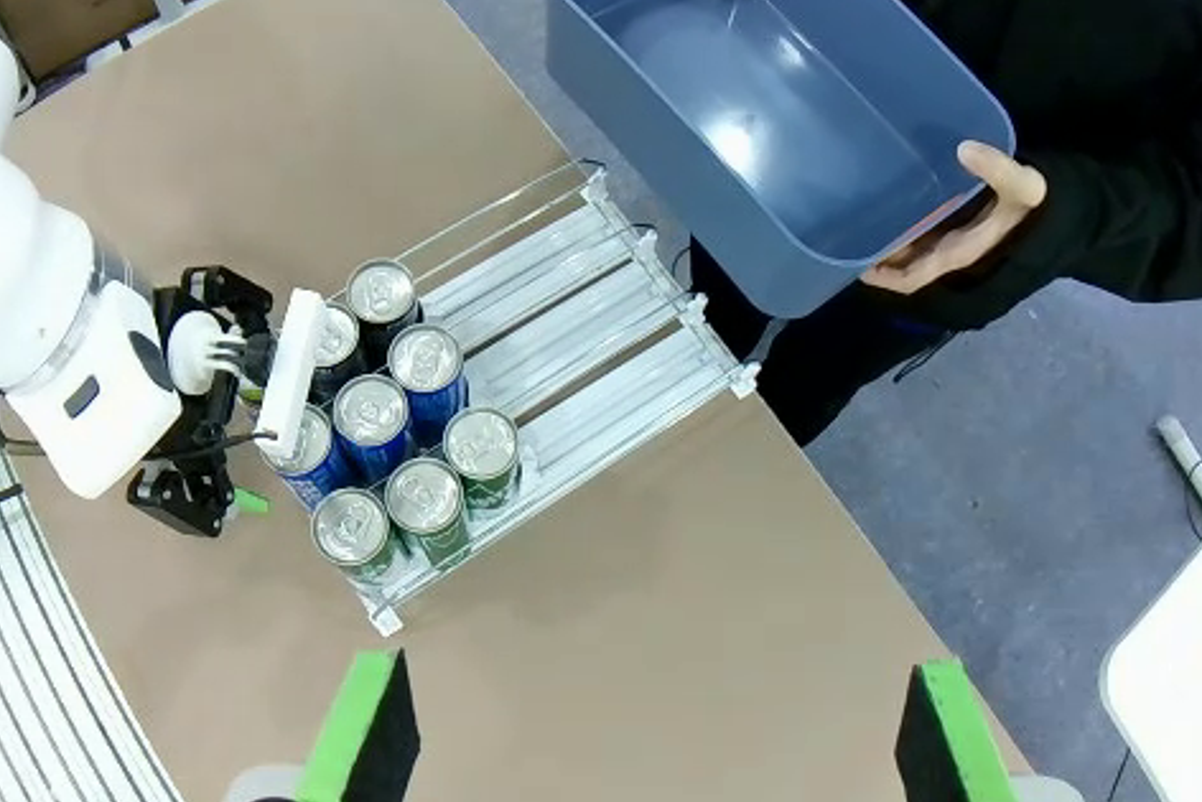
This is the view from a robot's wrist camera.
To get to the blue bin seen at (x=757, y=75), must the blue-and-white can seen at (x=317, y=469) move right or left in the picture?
right
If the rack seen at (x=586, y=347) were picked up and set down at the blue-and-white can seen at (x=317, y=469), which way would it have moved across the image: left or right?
left
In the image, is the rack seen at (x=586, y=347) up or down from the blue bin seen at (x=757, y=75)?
down
